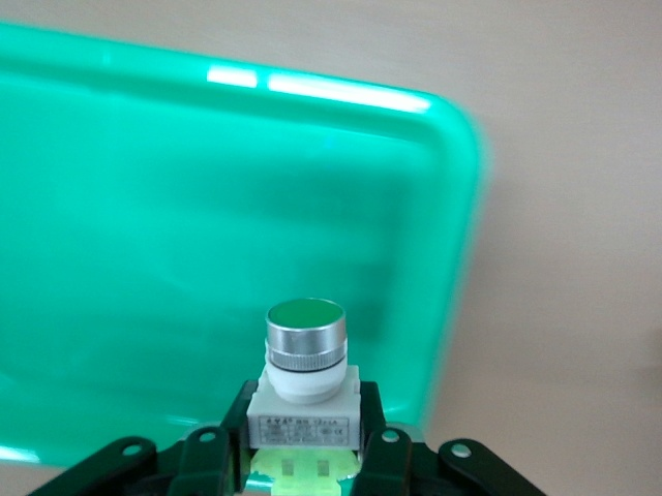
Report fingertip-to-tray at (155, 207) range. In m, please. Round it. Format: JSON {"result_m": 0.15}
